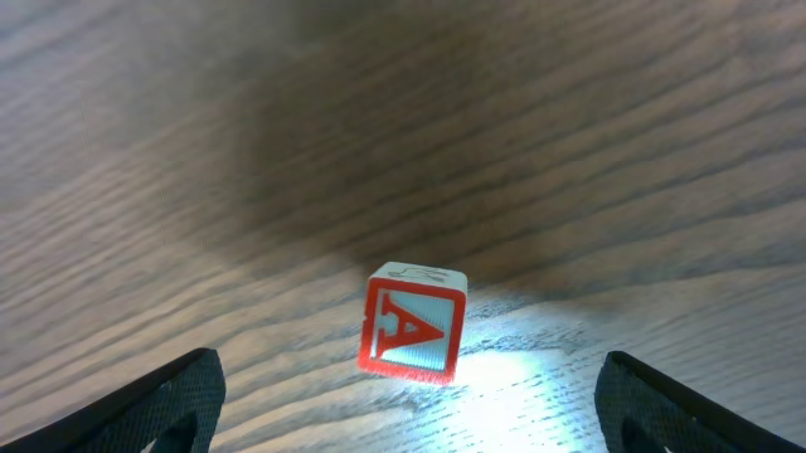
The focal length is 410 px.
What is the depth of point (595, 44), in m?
0.138
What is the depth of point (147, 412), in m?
0.070
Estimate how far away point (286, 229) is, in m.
0.156
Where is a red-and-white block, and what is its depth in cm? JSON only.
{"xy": [416, 293], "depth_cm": 11.9}
